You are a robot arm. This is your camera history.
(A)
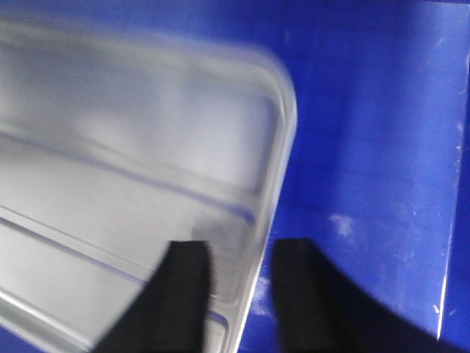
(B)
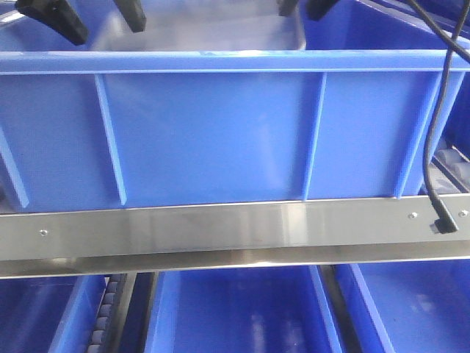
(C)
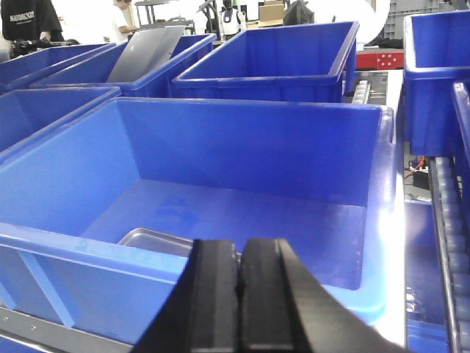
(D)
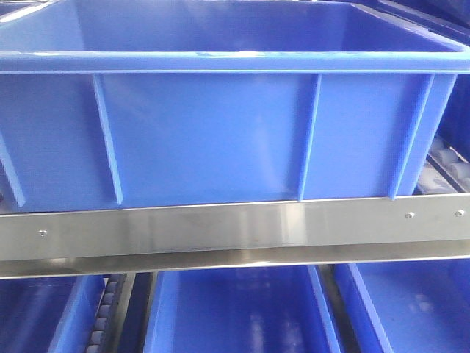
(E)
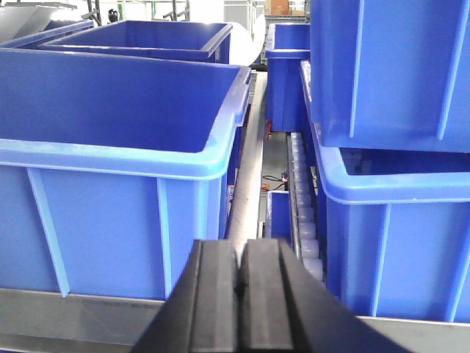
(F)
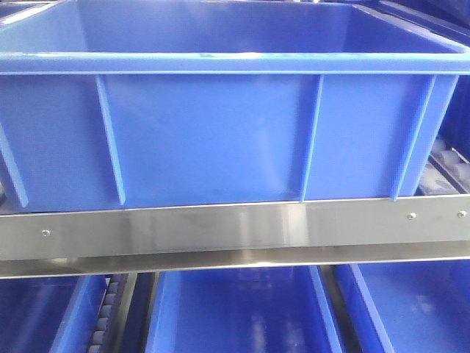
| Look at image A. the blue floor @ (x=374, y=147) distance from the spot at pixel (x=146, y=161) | 17.4 centimetres. |
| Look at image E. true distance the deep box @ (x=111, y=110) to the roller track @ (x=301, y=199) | 33.6 centimetres. |
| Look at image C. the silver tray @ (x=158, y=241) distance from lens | 55.7 centimetres. |
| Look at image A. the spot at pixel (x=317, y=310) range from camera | 7.3 centimetres. |
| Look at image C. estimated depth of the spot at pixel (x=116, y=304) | 35.8 centimetres. |
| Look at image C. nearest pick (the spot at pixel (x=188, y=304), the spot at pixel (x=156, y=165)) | The spot at pixel (x=188, y=304). |
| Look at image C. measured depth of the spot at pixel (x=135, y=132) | 68.0 centimetres. |
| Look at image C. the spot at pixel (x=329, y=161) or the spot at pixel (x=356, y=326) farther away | The spot at pixel (x=329, y=161). |
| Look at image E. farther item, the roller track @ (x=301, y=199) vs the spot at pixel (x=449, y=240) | The roller track @ (x=301, y=199). |
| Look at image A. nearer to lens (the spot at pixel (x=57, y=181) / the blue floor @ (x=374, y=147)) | The spot at pixel (x=57, y=181). |
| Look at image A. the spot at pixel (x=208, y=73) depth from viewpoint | 18.4 centimetres. |
